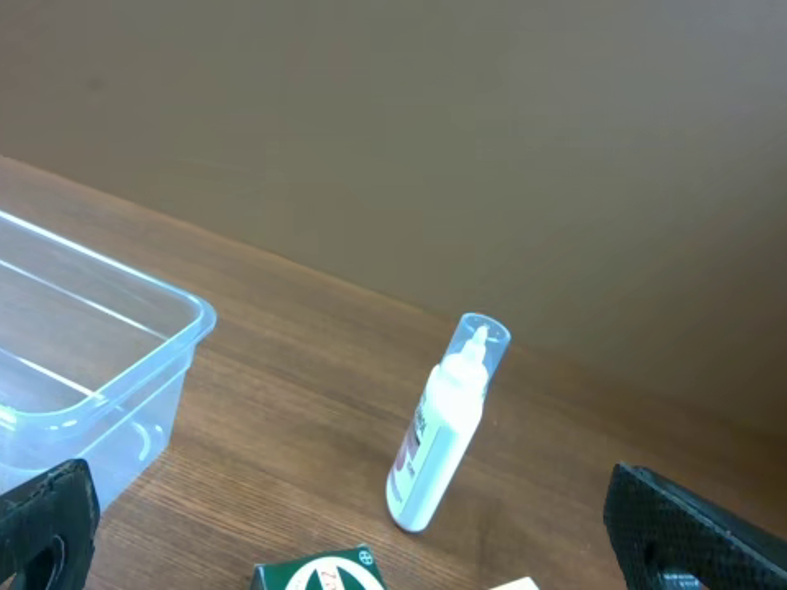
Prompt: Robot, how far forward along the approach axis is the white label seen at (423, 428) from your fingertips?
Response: 18.0 cm.

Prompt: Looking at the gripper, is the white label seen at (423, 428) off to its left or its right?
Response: Right.

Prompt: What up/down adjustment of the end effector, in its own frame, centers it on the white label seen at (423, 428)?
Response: Down by 13.1 cm.

